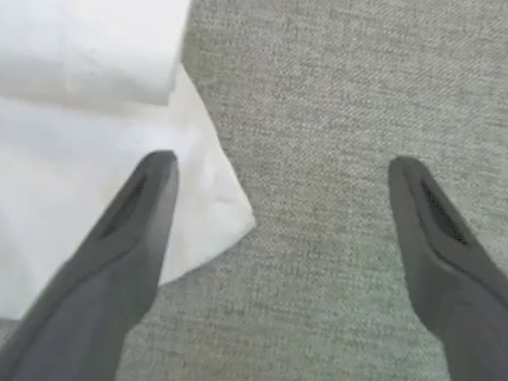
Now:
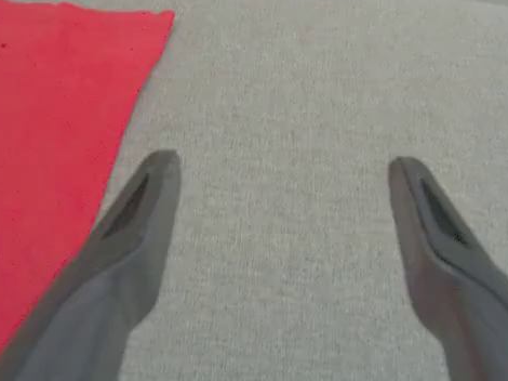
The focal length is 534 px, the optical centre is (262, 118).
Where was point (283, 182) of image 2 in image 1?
out of view
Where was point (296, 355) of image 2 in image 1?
out of view
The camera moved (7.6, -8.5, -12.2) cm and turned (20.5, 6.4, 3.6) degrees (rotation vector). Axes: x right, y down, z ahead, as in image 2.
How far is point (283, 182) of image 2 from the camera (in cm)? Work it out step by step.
Match in image 1: out of view, so can't triangulate
Depth by eye ≈ 30.9 cm
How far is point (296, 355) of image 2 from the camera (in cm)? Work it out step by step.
Match in image 1: out of view, so can't triangulate
Depth by eye ≈ 25.3 cm
